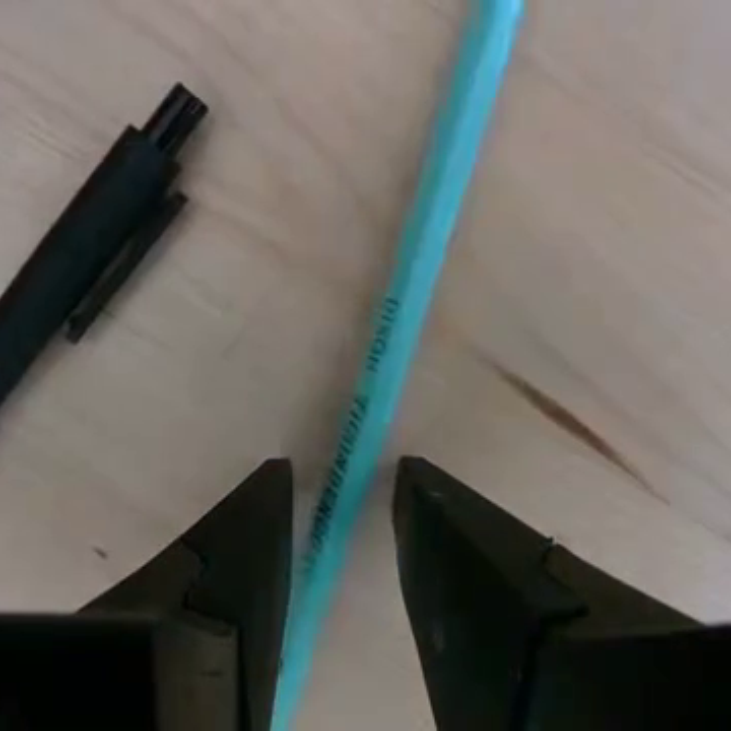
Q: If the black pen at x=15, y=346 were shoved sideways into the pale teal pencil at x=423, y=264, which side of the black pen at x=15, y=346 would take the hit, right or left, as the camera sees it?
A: right
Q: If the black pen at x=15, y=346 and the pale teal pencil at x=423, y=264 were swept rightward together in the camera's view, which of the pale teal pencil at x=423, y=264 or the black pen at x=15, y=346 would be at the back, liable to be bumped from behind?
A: the black pen
